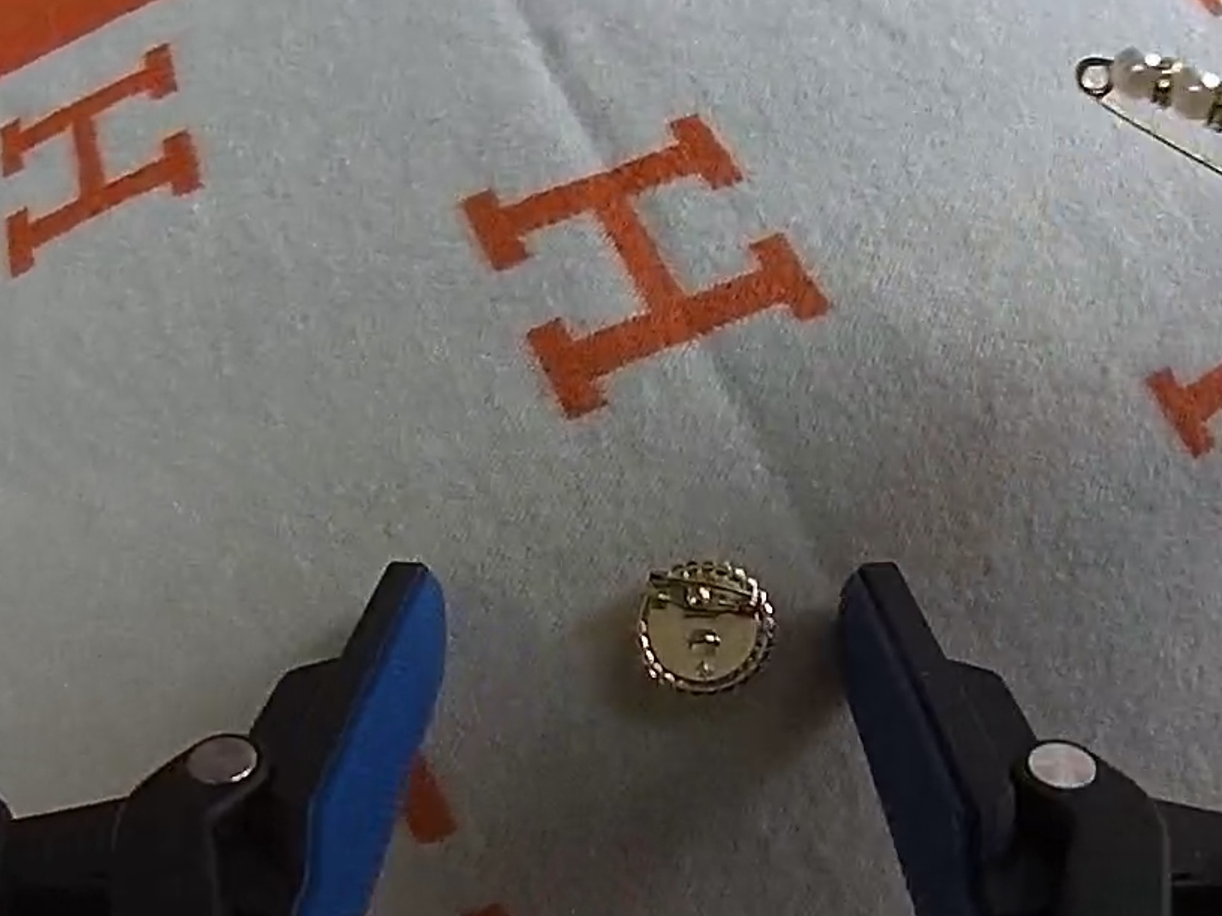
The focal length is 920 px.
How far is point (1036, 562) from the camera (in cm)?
12.7
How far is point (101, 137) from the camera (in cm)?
16.3
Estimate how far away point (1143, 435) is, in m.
0.13
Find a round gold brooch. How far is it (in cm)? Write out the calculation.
Position in the image: (706, 646)
Opposite edges: (634, 628), (775, 628)
Apparent size = 775 - 634 = 141 px
Physical size ~ 1.9 cm
Depth = focal length * physical size / apparent size = 920 * 1.9 / 141 = 12.4 cm
